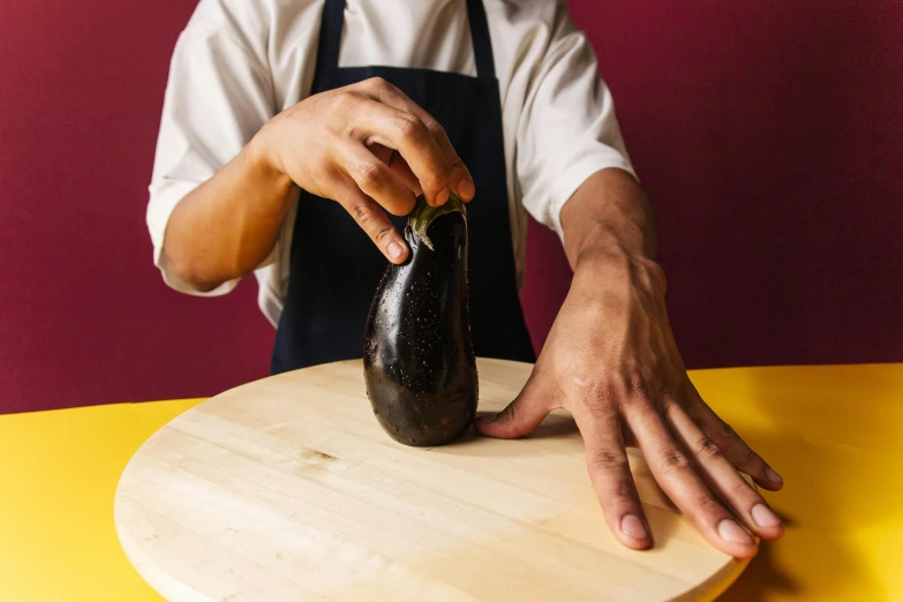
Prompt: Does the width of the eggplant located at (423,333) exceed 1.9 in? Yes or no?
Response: yes

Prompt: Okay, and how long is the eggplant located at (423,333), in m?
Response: 0.180 m

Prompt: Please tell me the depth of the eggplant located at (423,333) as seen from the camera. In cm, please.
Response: 82.5 cm

